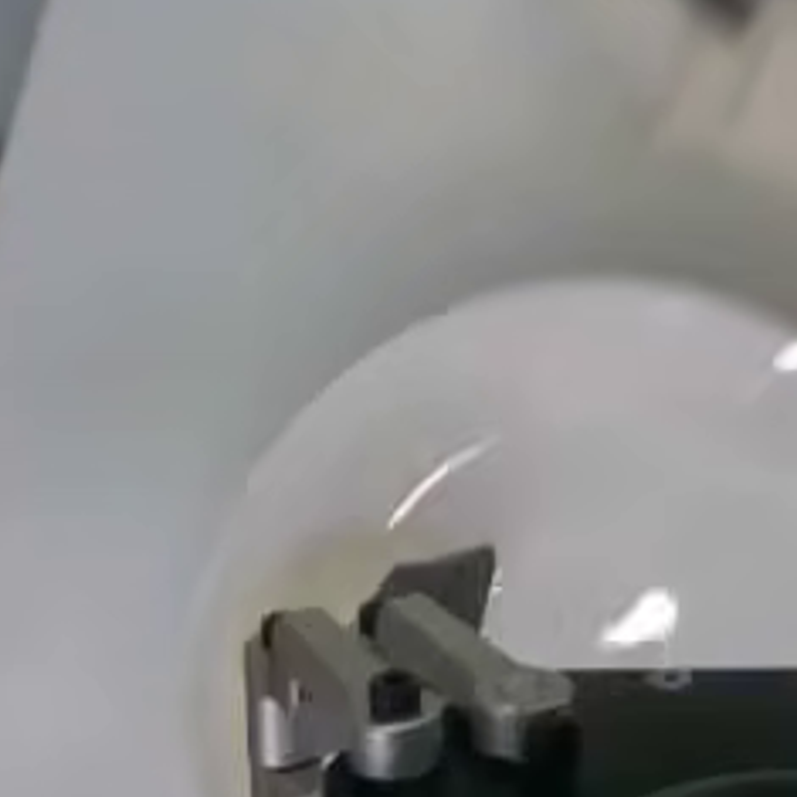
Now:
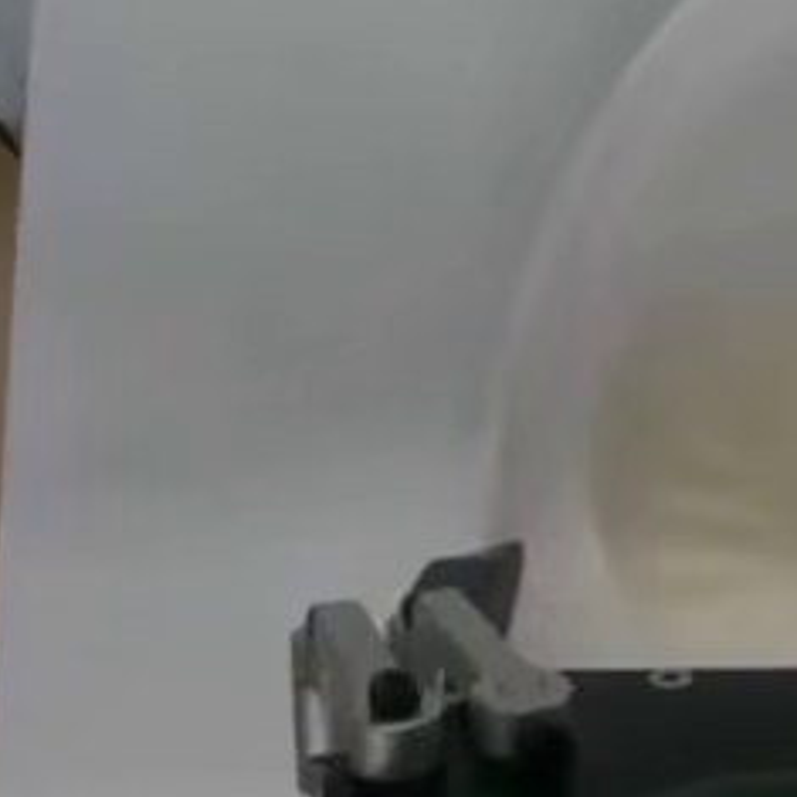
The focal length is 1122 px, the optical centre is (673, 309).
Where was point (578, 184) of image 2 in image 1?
[270, 460]
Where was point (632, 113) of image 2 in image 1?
[308, 424]
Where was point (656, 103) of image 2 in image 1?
[323, 419]
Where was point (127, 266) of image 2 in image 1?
out of view
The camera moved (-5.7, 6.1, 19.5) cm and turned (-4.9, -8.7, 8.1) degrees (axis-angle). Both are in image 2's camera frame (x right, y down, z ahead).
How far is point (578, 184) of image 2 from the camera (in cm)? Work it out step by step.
In image 1: (270, 460)
Lens distortion: small
Corrected for the turn = (270, 460) rotated by (4.9, 8.7, -8.1) degrees = (473, 400)
Shift in y = 400 - 184 = 216 px
Pixels from centre = 400 - 309 = 91 px
Depth = (focal length * move down - pixels from centre * move ahead) / shift = (1122 * 6.1 - 91 * 19.5) / 216 = (6844.2 - 1774.5) / 216 = 5069.7 / 216 = 23.5 cm
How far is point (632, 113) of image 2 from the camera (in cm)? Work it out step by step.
In image 1: (308, 424)
Lens distortion: small
Corrected for the turn = (308, 424) rotated by (4.9, 8.7, -8.1) degrees = (502, 362)
Shift in y = 362 - 113 = 249 px
Pixels from centre = 362 - 309 = 53 px
Depth = (focal length * move down - pixels from centre * move ahead) / shift = (1122 * 6.1 - 53 * 19.5) / 249 = (6844.2 - 1033.5) / 249 = 5810.7 / 249 = 23.3 cm
